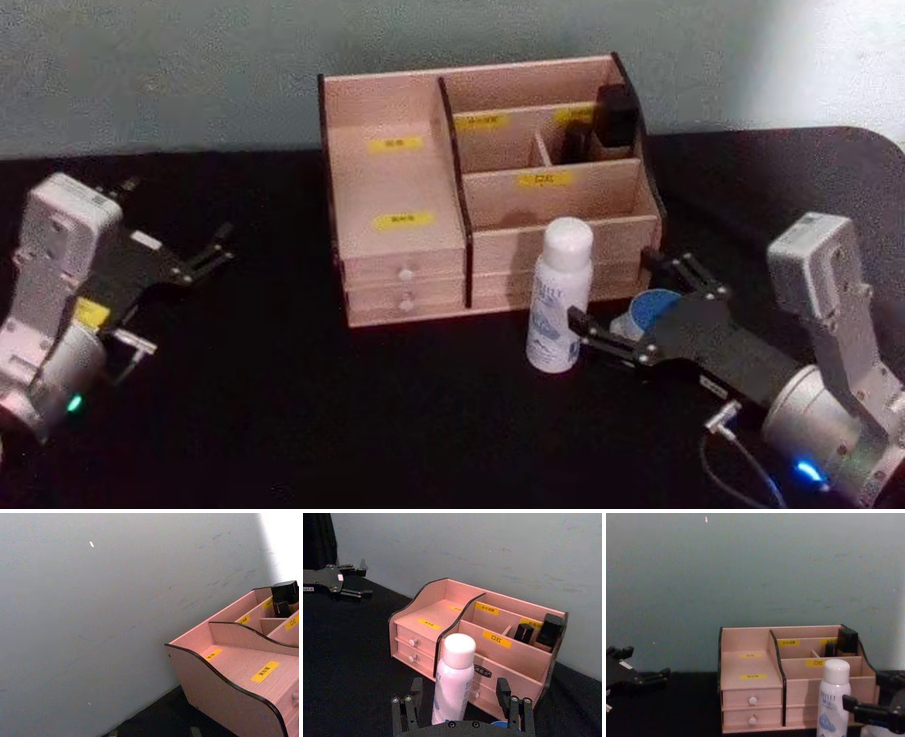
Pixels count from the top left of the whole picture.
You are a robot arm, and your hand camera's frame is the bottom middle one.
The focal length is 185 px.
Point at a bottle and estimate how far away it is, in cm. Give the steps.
Location: (453, 676)
Edges: (436, 678), (472, 681)
Apparent size = sqrt((472 - 436)^2 + (681 - 678)^2) = 36 px
Physical size ≈ 4.1 cm
Depth = focal length * physical size / apparent size = 185 * 4.1 / 36 = 21.1 cm
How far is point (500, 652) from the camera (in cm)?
31.3
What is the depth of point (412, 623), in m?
0.350
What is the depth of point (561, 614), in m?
0.342
